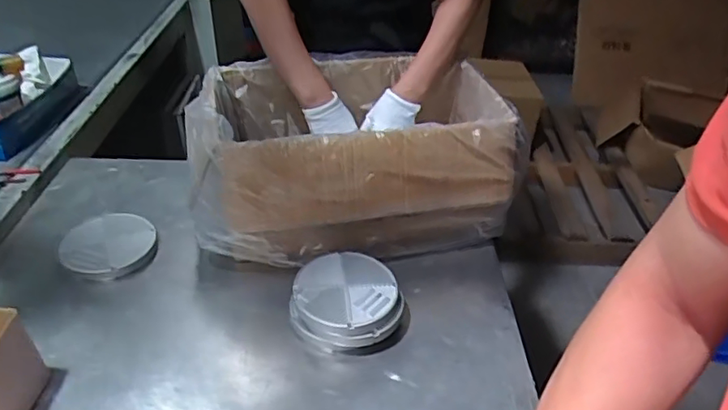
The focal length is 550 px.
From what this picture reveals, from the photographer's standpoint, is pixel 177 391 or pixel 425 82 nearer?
pixel 177 391

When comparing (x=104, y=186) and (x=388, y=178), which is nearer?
(x=388, y=178)

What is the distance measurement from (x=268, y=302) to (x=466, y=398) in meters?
0.304

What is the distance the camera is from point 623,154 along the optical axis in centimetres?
200.3

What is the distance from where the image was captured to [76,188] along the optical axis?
91.4cm

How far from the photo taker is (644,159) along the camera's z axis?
201.7 cm

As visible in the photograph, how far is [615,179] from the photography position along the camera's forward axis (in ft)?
6.561

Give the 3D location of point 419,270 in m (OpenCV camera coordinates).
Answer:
(0.086, 0.101, 0.852)

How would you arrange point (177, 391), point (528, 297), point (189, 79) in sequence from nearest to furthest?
point (177, 391) < point (189, 79) < point (528, 297)

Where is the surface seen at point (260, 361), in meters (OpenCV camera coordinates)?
(-0.133, 0.202, 0.711)

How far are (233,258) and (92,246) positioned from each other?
0.208 meters

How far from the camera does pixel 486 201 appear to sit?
2.692 feet

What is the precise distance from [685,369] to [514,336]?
0.368 meters

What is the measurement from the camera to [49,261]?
2.635 ft

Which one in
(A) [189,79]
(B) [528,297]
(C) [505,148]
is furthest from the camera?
(B) [528,297]

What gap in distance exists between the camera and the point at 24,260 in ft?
2.616

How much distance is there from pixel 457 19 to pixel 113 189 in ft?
2.077

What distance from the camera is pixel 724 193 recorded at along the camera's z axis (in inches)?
12.20

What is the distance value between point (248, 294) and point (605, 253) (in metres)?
1.380

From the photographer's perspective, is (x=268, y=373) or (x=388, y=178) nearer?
(x=268, y=373)

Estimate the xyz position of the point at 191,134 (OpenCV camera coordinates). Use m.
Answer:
(-0.244, -0.099, 0.784)

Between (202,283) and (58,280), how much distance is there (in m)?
0.198

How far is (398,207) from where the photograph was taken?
0.796 meters
